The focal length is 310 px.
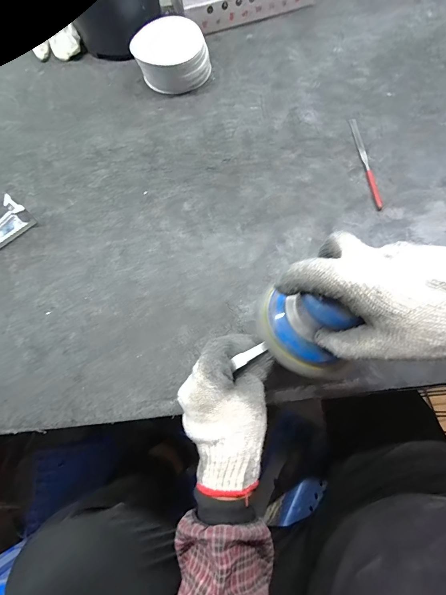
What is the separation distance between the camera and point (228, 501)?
268mm

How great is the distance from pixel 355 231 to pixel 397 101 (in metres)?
0.268

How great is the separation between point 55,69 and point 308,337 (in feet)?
2.247

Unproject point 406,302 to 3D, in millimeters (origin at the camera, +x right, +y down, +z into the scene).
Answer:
(132, 3, 221)

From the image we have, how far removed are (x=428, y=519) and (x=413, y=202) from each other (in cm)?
38.6

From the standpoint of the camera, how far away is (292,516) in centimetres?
52.8

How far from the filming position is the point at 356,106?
511 mm

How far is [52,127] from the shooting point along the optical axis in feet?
1.735

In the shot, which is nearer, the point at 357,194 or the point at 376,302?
the point at 376,302

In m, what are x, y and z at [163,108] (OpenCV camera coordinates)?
(-0.103, -0.328, 0.532)

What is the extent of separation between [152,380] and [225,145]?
38.0 centimetres

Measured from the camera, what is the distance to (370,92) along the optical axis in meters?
0.523

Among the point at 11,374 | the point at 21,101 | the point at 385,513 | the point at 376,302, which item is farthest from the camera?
the point at 21,101

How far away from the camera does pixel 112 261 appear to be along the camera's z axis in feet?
1.398

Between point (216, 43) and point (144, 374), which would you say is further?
point (216, 43)

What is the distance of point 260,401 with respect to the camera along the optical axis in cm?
29.2

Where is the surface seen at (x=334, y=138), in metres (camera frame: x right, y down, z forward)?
(0.178, -0.255, 0.491)

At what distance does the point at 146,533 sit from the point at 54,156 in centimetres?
55.5

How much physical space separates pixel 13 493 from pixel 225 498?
924 mm

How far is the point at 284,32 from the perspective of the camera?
58.9 cm

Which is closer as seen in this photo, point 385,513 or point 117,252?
point 385,513

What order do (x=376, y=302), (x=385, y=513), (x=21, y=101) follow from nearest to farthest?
(x=376, y=302)
(x=385, y=513)
(x=21, y=101)

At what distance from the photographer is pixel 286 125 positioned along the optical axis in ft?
1.655
